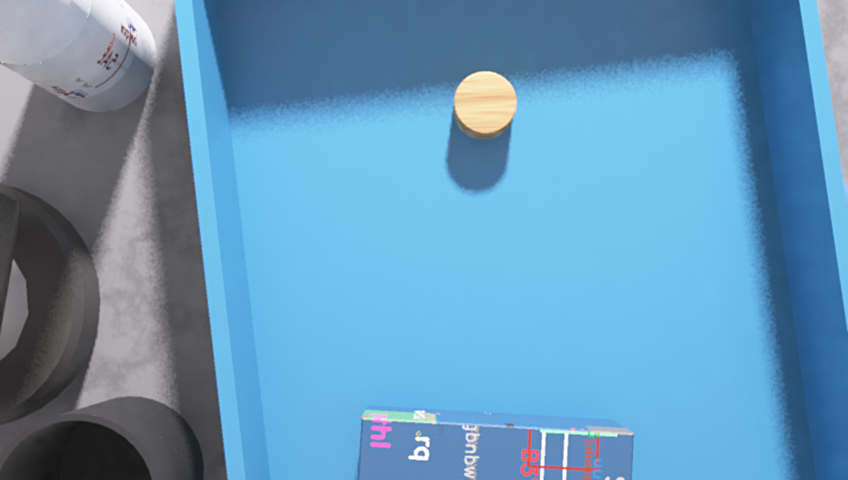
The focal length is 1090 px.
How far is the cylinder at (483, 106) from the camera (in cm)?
56.9
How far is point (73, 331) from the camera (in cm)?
54.5
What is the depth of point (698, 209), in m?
0.579
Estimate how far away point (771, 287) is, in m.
0.577
